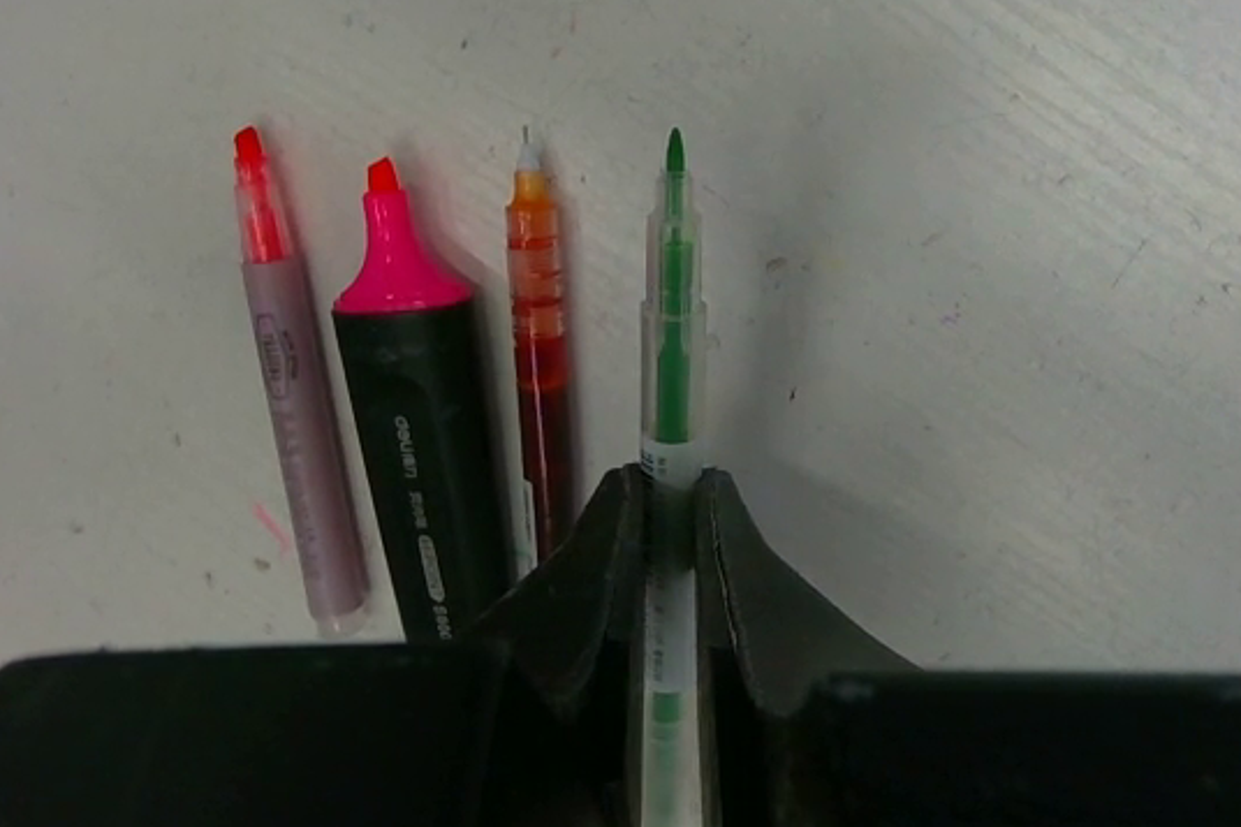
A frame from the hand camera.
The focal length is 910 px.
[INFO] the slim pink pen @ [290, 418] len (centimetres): 10
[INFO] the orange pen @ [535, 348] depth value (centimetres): 17
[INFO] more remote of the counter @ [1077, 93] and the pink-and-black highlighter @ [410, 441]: pink-and-black highlighter
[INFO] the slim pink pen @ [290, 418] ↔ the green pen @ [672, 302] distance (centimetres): 9
